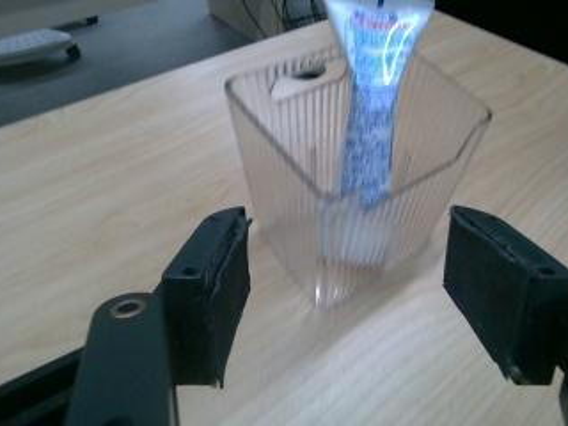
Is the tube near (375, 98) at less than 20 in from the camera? Yes
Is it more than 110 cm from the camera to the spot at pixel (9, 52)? Yes
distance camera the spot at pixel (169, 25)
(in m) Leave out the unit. 1.906
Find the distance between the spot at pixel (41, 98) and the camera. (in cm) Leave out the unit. 150.8
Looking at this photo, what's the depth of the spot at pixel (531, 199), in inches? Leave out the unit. 11.4
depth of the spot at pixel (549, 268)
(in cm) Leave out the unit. 6.7
